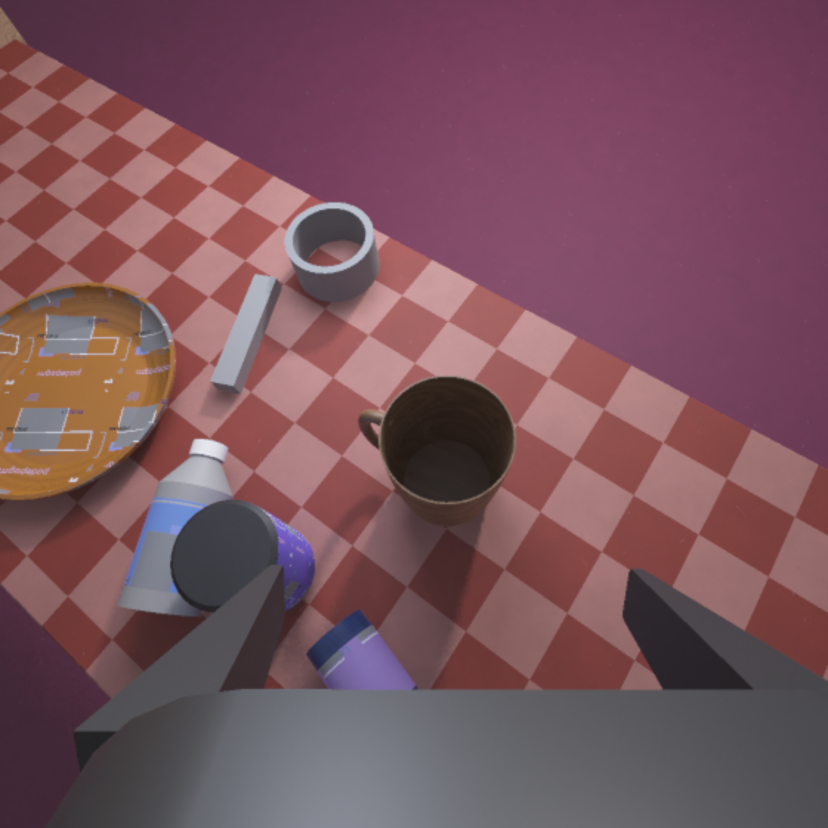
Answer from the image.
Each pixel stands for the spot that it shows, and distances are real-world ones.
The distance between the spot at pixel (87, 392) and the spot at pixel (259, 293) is 20.0 centimetres.
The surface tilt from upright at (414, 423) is 4°.
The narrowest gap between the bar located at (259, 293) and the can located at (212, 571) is 14.0 centimetres.
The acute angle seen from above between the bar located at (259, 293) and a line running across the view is 77°.
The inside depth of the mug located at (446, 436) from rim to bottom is 11.8 centimetres.
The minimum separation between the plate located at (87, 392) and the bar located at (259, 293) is 3.5 centimetres.
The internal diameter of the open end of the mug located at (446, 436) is 9.2 centimetres.
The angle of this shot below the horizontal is 67°.
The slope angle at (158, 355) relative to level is 23°.
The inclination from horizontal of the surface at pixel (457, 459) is 0°.
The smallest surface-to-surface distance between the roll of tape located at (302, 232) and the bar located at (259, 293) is 2.0 centimetres.
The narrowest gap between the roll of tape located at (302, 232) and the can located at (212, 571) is 24.1 centimetres.
